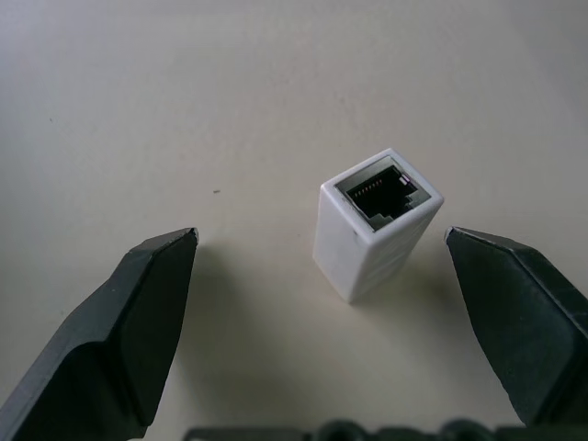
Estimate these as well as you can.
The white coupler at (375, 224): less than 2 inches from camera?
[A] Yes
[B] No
[B]
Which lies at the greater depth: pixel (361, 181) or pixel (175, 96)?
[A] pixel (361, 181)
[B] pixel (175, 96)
[B]
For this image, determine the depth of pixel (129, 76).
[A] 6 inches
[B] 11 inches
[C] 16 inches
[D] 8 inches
[A]
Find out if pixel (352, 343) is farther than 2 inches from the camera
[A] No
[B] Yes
[B]
